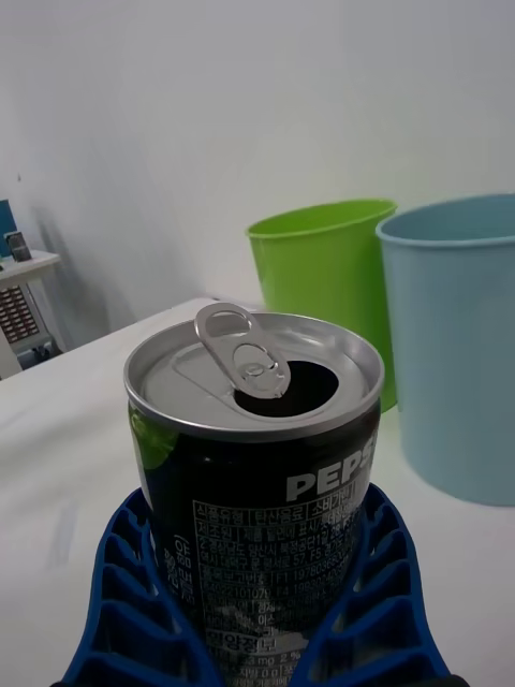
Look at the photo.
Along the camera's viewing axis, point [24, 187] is 77 inches out.
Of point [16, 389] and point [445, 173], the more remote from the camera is point [16, 389].
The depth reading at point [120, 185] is 46 inches.
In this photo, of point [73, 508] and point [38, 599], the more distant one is point [73, 508].
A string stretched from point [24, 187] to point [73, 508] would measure 77 inches.
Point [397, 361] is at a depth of 14 inches.
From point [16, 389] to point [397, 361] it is 27 inches.
